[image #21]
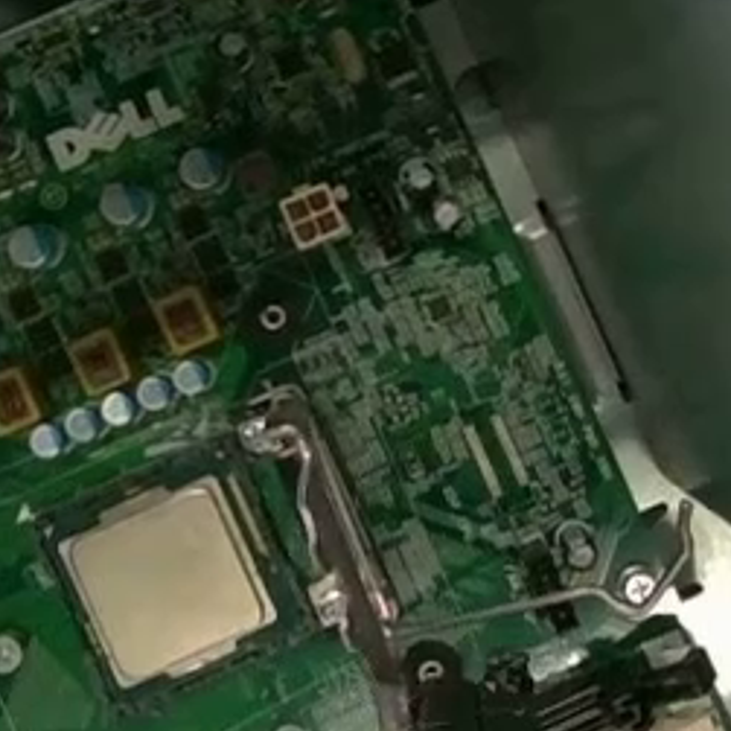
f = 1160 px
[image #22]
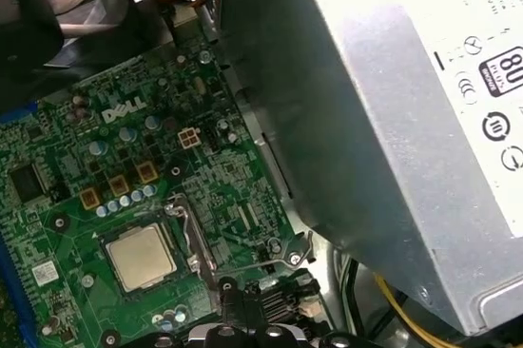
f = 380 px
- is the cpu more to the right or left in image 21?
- left
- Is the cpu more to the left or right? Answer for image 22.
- left
